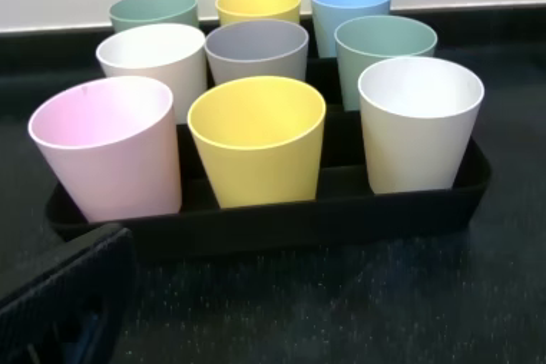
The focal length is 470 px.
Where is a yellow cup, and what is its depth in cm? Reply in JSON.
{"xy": [257, 118], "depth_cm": 30.1}
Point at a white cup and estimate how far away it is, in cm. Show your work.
Position in the image: (422, 92)
Opposite edges: (418, 57), (429, 189)
Span in the image = sqrt((429 - 418)^2 + (189 - 57)^2) = 132 px
Actual span: about 8.5 cm
Depth = focal length * actual span / span in the image = 470 * 8.5 / 132 = 30.3 cm
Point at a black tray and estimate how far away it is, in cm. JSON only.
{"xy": [351, 217], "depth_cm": 27.2}
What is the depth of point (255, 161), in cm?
23.7
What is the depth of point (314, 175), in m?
0.273
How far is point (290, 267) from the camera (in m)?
0.274
